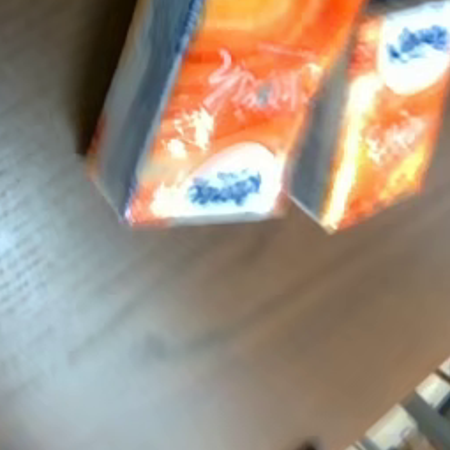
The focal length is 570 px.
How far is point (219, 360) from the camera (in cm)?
24.4
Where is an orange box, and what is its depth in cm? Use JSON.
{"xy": [249, 0], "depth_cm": 12.7}
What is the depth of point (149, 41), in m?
0.135
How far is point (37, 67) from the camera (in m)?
0.135
